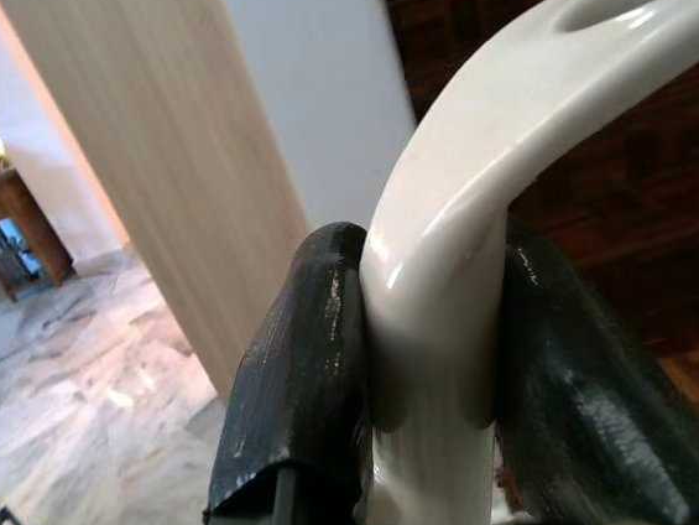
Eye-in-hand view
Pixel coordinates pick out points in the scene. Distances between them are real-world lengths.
distance from the spot at pixel column 333, row 109 to the spot at pixel column 426, row 450 is roughly 43.2 centimetres
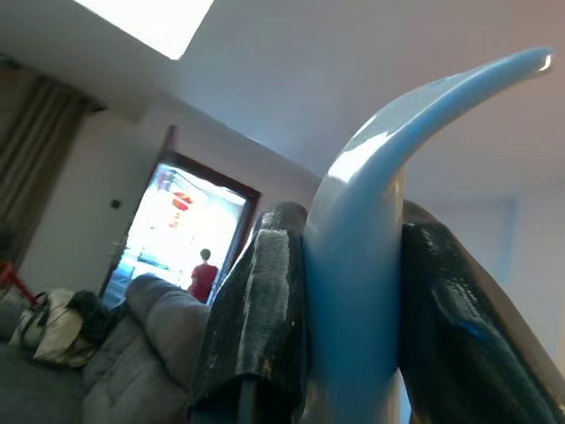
distance from the spot at pixel column 346, row 319 to the spot at pixel column 357, row 311 is roughly 0.3 centimetres
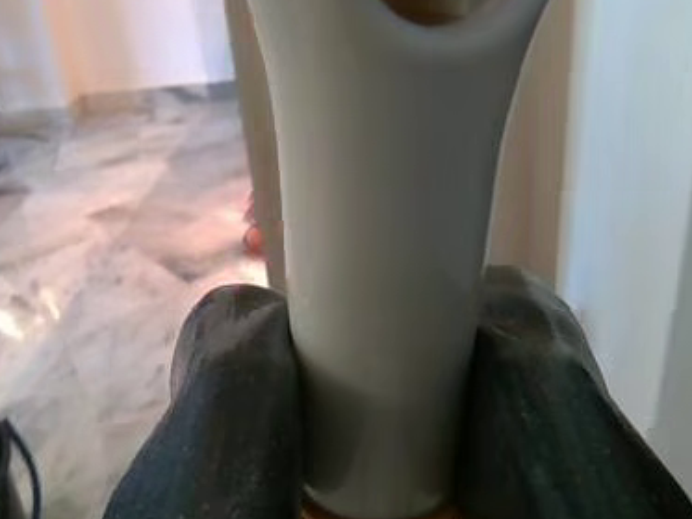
distance from the spot at pixel column 388, row 464 to the spot at pixel column 468, row 65 is roughly 4.3 centimetres
